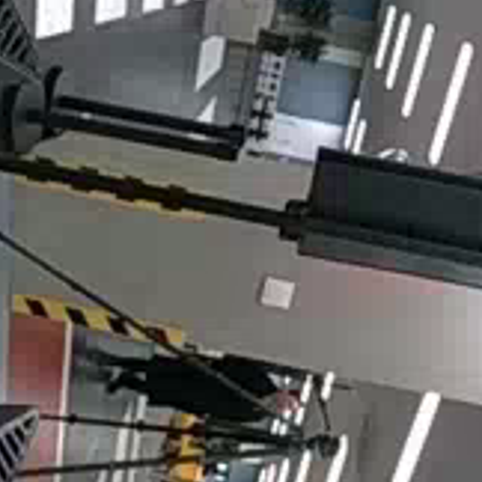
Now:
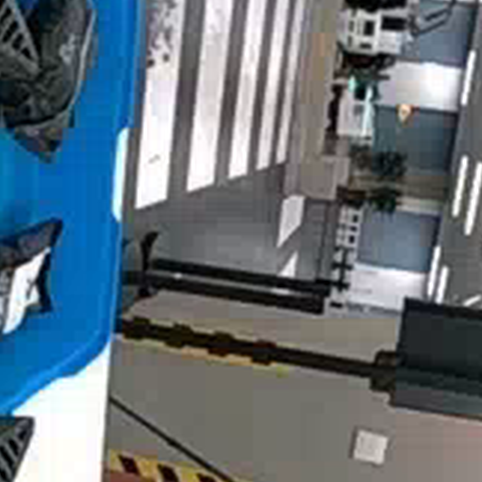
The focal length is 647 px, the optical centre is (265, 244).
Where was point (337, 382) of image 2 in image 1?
[247, 230]
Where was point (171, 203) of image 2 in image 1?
[77, 35]
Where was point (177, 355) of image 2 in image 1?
[84, 199]
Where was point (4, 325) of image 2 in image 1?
out of view
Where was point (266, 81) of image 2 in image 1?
out of view
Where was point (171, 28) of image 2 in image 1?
out of view
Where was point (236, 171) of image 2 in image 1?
[151, 4]
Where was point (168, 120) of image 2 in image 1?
out of view
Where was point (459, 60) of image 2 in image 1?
out of view
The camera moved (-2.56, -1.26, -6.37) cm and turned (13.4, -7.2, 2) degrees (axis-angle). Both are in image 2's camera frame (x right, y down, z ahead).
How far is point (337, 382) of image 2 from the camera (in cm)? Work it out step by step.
Match in image 1: (247, 230)
Lens distortion: small
Without the rotation = (247, 230) rotated by (-13.4, 7.2, -2) degrees = (332, 383)
Disparity in x = 332 - 337 = -5 px, too small to triangulate
Depth ≈ 267.7 cm
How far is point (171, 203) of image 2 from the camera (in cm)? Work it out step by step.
Match in image 1: (77, 35)
Lens distortion: small
Without the rotation = (77, 35) rotated by (-13.4, 7.2, -2) degrees = (165, 201)
Disparity in x = 165 - 171 = -6 px, too small to triangulate
Depth ≈ 335.4 cm
